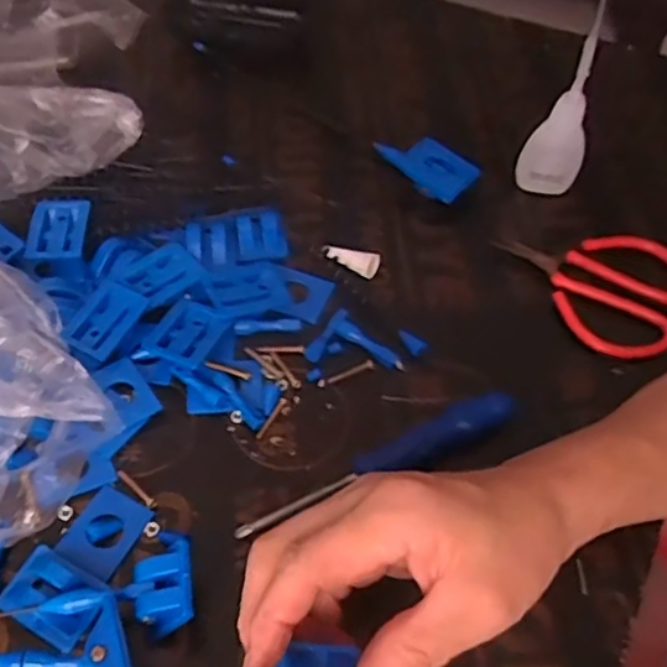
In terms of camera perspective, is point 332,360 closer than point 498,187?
Yes

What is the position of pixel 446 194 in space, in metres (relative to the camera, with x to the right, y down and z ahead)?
(0.069, -0.086, 0.484)

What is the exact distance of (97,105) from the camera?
435mm

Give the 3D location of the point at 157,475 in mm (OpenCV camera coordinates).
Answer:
(-90, 74, 364)

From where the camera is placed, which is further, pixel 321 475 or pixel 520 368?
pixel 520 368

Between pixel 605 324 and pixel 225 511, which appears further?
pixel 605 324

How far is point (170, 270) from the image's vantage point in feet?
1.415

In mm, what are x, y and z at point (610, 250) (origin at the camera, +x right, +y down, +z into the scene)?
(163, -47, 464)

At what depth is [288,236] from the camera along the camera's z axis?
18.45 inches

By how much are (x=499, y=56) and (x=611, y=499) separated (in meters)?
0.379

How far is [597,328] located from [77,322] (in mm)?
294

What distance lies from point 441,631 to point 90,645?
0.468 feet

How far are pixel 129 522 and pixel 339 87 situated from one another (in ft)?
1.178

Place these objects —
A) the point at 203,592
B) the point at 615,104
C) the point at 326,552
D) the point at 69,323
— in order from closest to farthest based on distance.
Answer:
the point at 326,552
the point at 203,592
the point at 69,323
the point at 615,104

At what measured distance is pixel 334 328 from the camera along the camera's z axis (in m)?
0.420

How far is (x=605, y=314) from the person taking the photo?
0.438 m

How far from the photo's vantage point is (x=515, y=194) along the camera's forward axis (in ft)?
1.643

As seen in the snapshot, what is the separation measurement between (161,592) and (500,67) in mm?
451

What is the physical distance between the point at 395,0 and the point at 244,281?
12.06 inches

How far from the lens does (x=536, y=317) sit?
437 mm

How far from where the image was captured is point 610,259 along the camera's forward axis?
45.9cm

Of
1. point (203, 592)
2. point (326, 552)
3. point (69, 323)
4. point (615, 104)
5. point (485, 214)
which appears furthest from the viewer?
point (615, 104)

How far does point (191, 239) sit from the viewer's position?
44.4cm
